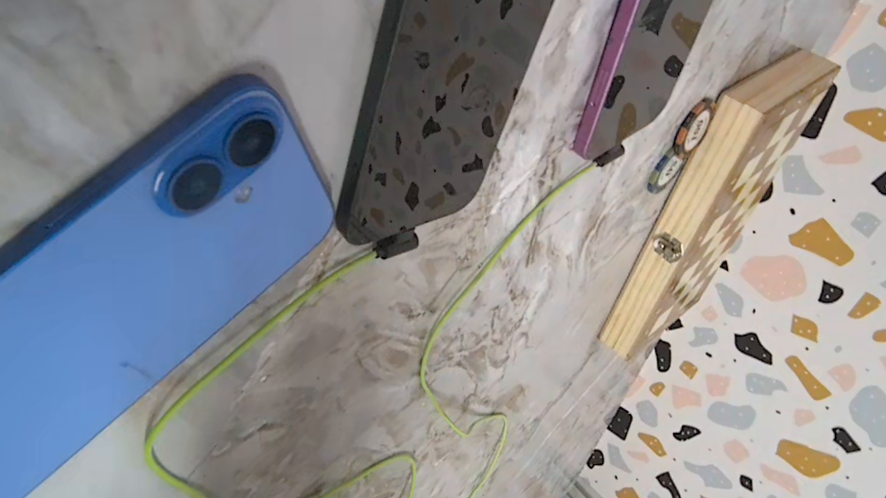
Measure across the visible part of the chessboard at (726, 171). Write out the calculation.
Real span ≈ 25.7 cm
Edge pixels: (618, 352), (799, 50)
Span in pixels = √((799 − 618)² + (352 − 50)²) = 352 px
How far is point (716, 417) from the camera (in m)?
0.786
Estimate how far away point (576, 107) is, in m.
0.295
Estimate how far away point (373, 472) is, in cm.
38.9
